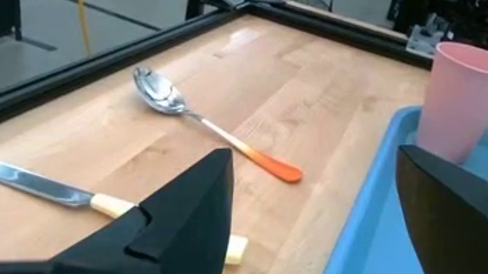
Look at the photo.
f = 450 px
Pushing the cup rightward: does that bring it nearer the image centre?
No
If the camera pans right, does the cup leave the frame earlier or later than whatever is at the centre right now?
Later
